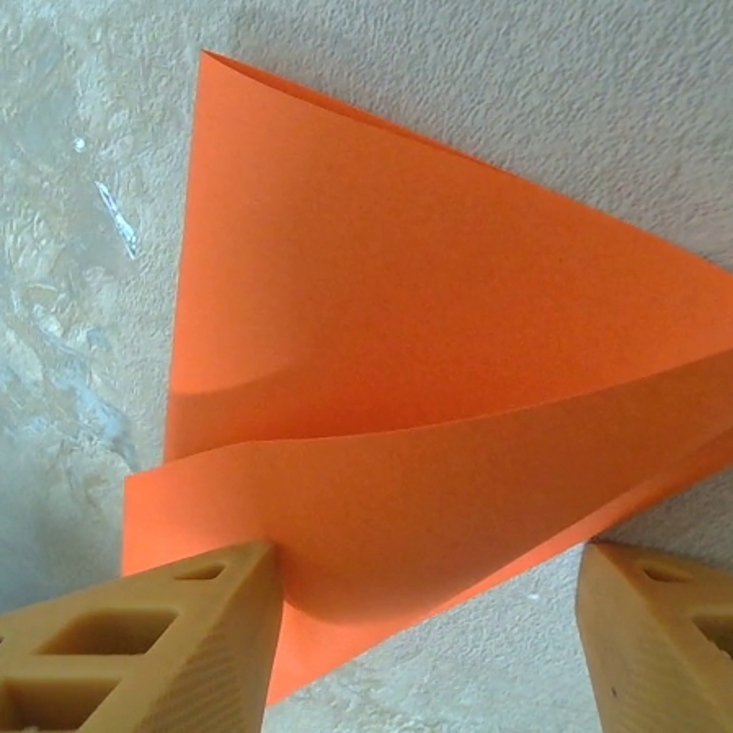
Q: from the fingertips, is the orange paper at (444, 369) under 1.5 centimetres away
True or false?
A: False.
